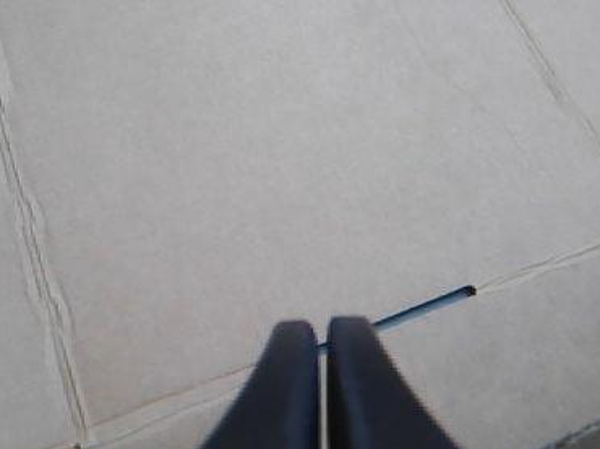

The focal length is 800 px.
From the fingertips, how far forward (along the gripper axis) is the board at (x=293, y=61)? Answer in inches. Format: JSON {"result_in": 6.9}
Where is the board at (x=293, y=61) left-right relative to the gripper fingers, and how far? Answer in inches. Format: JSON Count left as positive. {"left_in": 0.3}
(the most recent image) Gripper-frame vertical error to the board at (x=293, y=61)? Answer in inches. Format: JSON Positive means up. {"up_in": 0.3}
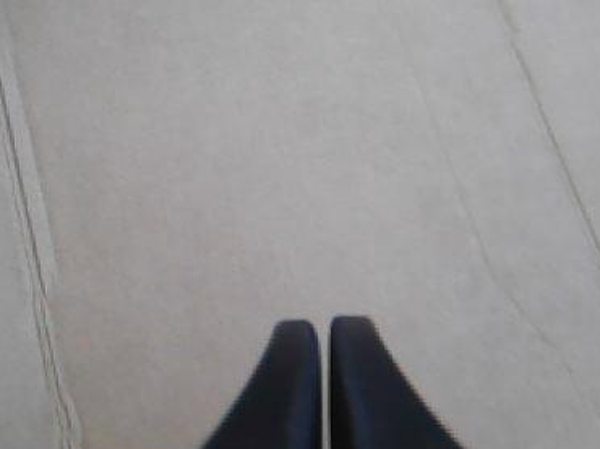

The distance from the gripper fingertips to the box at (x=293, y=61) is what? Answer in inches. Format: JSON {"result_in": 7.2}
